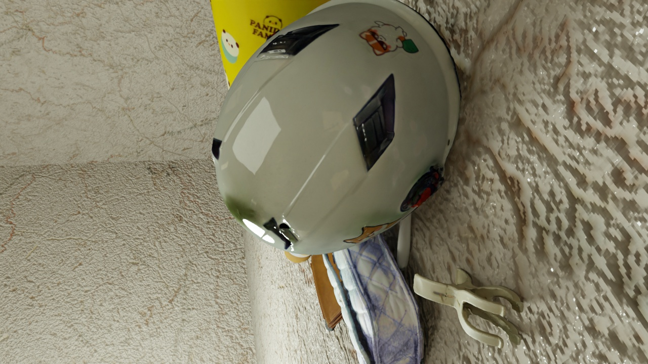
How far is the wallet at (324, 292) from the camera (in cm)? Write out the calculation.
Edge pixels: (312, 255), (333, 329)
Physical size: about 12.8 cm
Apparent size = sqrt((333 - 312)^2 + (329 - 255)^2) = 77 px
Focal length: about 460 px
Depth = focal length * physical size / apparent size = 460 * 12.8 / 77 = 76.5 cm
